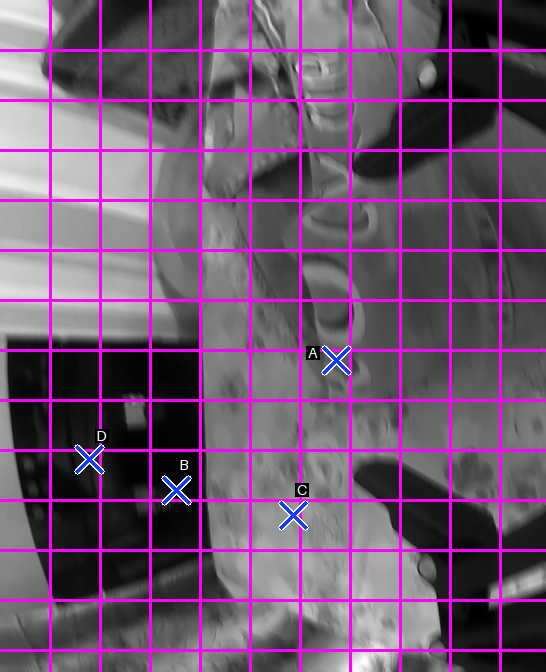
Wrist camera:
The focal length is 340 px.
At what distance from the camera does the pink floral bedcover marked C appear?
Depth: 25.0 cm.
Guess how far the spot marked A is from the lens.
Estimated at 20.8 cm.
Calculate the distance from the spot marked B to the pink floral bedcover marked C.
It's about 30.2 cm.
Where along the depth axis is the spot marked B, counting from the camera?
About 48.2 cm from the camera.
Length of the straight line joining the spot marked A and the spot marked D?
~33.0 cm
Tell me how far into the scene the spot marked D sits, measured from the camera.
About 35.5 cm from the camera.
